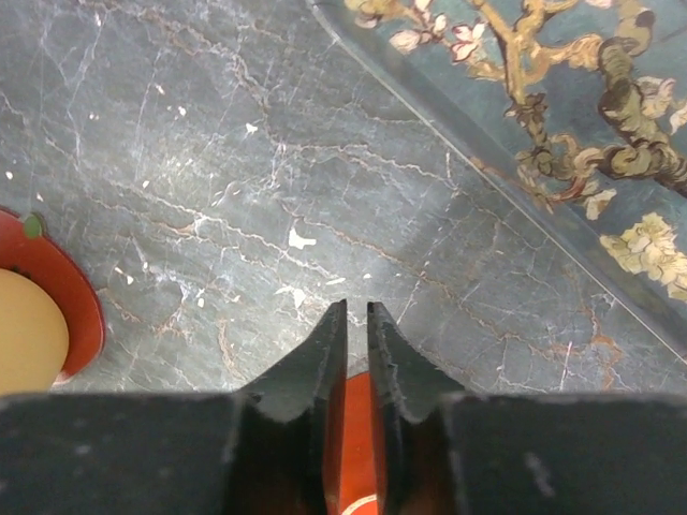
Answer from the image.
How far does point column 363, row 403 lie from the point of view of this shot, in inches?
7.6 inches.
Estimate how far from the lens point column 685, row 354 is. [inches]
6.5 inches.
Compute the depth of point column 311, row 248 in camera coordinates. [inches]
7.4 inches.
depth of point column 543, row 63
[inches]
6.1 inches.
